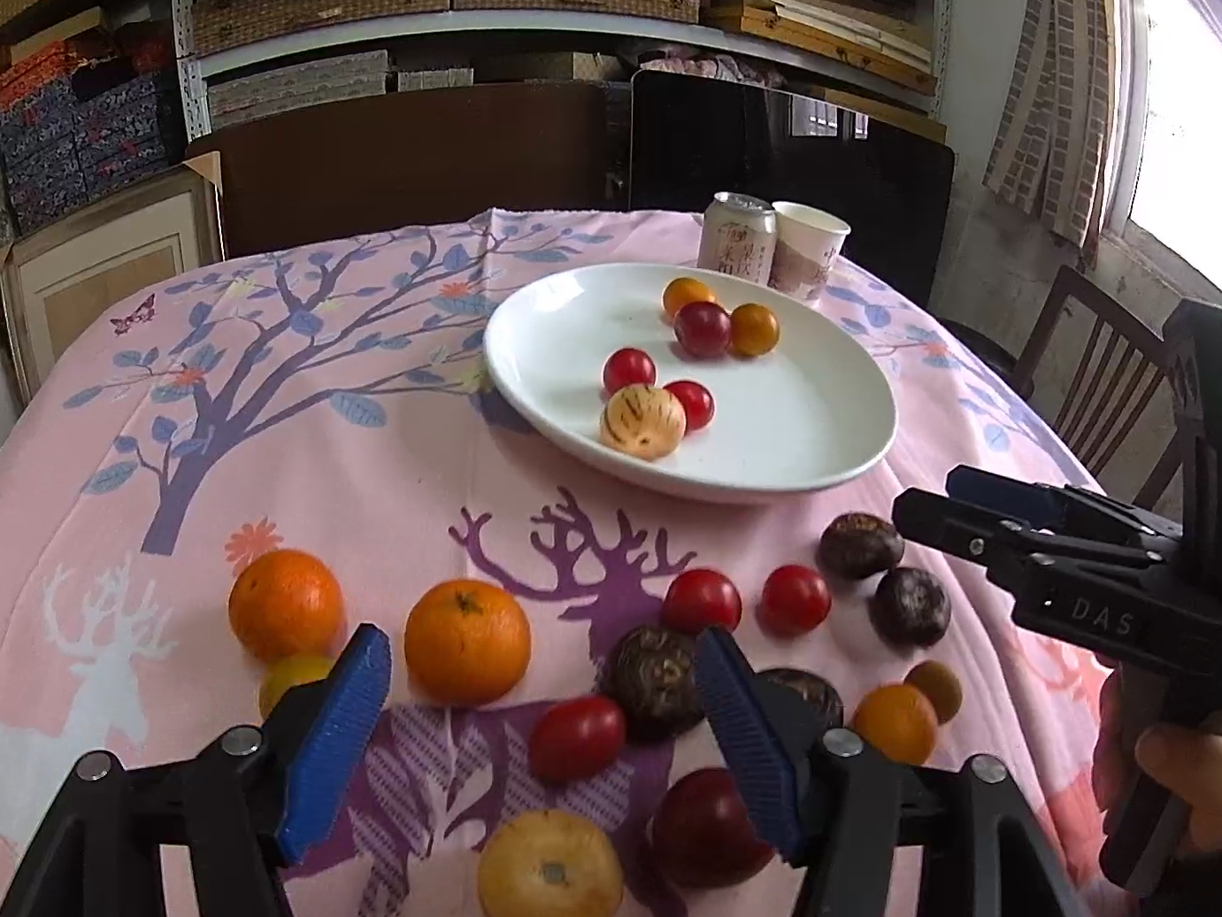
In terms of actual physical length, which is longer, the red cherry tomato at (796, 599) or the orange at (467, 635)? Answer: The orange.
To get to the orange at (467, 635), does the white plate at (806, 415) need to travel up or down in the frame? Answer: Down.
Assuming the white plate at (806, 415) stays put, should the red cherry tomato at (796, 599) be carried down or up in the picture to reach it? Answer: Up.
